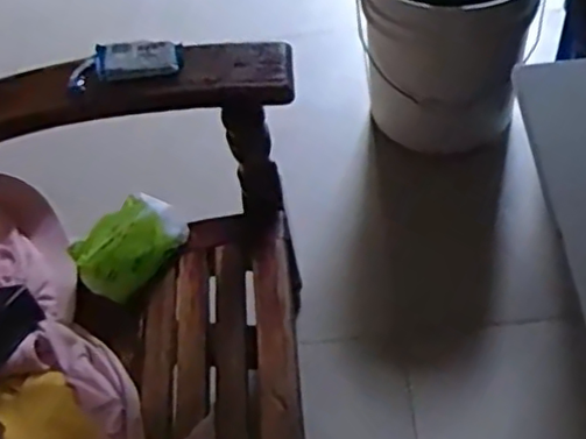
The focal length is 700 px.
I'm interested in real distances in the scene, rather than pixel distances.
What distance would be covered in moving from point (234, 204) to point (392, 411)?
37.8 cm

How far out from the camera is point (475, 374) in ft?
3.159

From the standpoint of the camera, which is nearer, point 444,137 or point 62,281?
point 62,281

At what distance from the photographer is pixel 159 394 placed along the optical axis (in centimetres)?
77.3

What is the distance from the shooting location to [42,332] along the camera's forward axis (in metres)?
0.807

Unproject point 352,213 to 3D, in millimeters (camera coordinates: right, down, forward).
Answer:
(102, -10, 1192)

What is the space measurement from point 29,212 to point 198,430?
1.209 feet

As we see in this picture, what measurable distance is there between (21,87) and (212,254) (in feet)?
0.897

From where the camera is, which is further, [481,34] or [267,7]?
[267,7]

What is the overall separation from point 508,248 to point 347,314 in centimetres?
27.8

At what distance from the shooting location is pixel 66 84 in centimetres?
75.4

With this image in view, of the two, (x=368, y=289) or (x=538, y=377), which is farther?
(x=368, y=289)

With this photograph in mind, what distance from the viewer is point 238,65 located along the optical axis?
0.749 m

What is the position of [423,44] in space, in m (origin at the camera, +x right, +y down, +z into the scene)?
(0.205, -0.273, 1.100)

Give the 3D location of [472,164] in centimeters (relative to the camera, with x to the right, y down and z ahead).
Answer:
(30.0, -9.2, 115.5)

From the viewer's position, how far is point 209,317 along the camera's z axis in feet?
2.685

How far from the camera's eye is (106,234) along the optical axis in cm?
82.7

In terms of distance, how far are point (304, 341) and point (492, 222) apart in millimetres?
364

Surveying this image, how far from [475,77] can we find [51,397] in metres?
0.774

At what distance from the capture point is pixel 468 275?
1.119m

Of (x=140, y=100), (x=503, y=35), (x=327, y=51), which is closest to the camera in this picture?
(x=140, y=100)

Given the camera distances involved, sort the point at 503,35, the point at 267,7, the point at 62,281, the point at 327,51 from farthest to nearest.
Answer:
the point at 267,7
the point at 327,51
the point at 503,35
the point at 62,281

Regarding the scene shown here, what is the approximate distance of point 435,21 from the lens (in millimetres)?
1079
